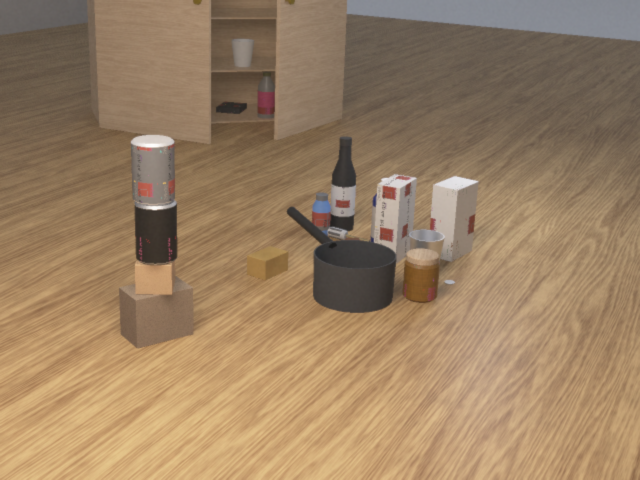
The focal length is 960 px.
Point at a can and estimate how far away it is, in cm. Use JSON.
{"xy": [153, 170], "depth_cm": 163.9}
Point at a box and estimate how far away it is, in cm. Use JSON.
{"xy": [454, 215], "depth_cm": 216.8}
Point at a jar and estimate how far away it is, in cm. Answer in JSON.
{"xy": [421, 275], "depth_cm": 194.7}
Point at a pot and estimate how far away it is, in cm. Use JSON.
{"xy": [349, 282], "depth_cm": 189.0}
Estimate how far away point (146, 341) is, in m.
1.734
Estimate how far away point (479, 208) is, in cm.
260.0
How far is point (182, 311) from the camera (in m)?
1.761
